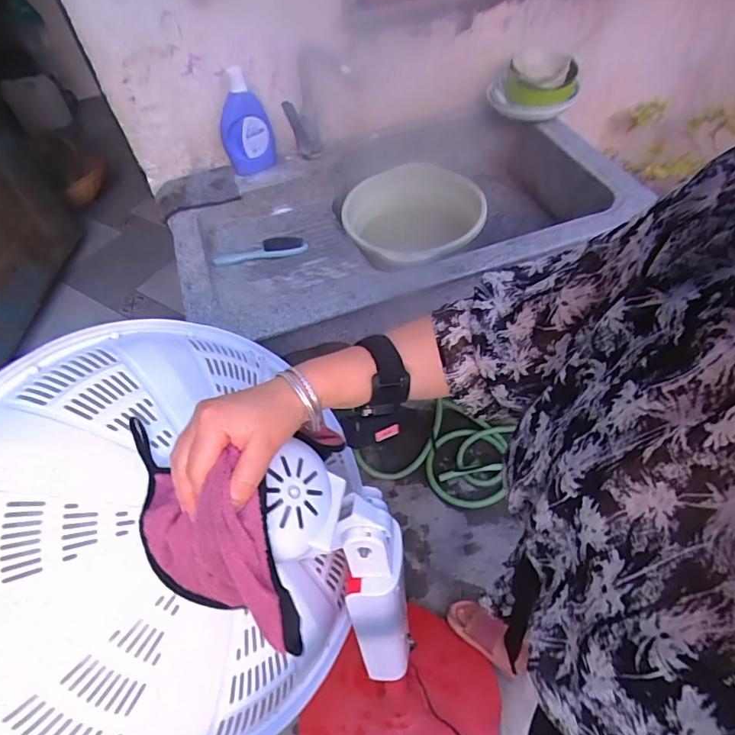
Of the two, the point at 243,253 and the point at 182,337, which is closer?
the point at 182,337

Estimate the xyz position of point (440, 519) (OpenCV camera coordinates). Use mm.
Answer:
(204, 423, 1366)

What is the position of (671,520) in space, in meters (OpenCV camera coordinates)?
(0.165, 0.083, 0.266)

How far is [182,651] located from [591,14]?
4.402 ft

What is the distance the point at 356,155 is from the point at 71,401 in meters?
0.842

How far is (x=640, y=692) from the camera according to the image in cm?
24.5

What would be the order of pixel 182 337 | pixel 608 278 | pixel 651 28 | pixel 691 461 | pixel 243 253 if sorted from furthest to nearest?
1. pixel 651 28
2. pixel 243 253
3. pixel 182 337
4. pixel 608 278
5. pixel 691 461

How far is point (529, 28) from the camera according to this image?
3.304 ft

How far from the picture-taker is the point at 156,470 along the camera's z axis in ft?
1.477

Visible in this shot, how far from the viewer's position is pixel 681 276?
0.905 ft

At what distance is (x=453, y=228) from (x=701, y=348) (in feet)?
2.894

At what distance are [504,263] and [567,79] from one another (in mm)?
462

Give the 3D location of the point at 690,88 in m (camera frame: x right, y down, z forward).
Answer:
(0.794, -0.685, 1.209)

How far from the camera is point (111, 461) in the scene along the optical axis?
449 millimetres

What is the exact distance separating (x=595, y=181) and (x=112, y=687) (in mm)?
1039

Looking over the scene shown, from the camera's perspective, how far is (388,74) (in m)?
1.055

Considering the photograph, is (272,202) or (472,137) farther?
(472,137)

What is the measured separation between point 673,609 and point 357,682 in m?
1.064

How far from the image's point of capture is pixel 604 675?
10.47 inches

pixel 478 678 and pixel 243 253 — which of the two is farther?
pixel 478 678

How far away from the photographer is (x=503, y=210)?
1.133 m

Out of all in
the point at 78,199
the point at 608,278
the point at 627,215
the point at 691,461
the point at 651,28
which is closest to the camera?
the point at 691,461

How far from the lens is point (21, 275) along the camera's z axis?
1.689 meters
